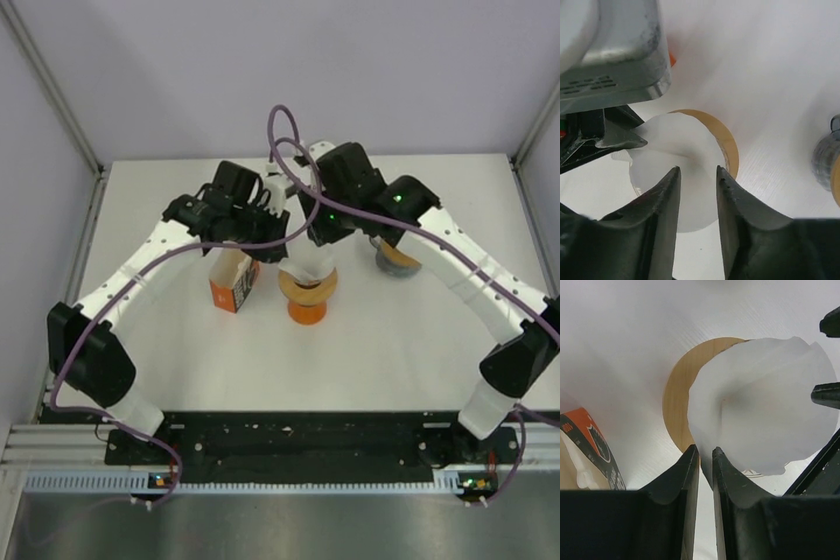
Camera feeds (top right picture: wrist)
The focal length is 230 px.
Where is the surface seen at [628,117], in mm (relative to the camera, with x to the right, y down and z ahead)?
(-57, -18, 184)

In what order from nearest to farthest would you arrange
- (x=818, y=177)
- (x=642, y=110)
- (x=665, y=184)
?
(x=665, y=184) → (x=818, y=177) → (x=642, y=110)

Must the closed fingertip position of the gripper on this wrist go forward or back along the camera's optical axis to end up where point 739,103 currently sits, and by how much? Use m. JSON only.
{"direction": "forward", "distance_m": 0.243}

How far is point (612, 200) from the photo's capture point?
42.6 centimetres

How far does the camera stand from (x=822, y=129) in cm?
38.3

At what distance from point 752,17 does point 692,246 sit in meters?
0.42

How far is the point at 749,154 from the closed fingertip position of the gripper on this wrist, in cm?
26.3

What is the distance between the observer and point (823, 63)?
14.77 inches

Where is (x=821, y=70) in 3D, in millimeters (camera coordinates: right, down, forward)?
(203, -117, 376)

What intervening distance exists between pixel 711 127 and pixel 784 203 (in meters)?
0.23

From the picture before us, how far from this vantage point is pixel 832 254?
0.03 meters

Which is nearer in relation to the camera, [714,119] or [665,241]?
[665,241]

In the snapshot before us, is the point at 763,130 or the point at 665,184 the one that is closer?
the point at 665,184

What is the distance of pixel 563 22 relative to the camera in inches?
1.95

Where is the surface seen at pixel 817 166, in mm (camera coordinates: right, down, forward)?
(190, 42, 365)

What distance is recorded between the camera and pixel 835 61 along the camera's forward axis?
0.37 meters

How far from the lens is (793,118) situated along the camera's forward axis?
386 millimetres

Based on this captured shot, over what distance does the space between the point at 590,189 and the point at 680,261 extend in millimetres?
216

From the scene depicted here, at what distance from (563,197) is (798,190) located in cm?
43.3

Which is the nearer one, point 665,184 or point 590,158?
point 665,184

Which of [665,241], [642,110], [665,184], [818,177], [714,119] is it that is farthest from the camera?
[642,110]

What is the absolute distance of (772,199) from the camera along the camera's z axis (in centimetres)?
40.0

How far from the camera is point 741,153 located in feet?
1.31

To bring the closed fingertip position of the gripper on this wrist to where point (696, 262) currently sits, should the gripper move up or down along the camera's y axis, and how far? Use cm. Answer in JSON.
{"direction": "down", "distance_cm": 20.6}

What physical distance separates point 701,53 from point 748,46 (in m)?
0.08

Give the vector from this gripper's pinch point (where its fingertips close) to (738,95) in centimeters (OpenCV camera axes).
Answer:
(6.6, -9.7, 24.3)

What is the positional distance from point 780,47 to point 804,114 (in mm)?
121
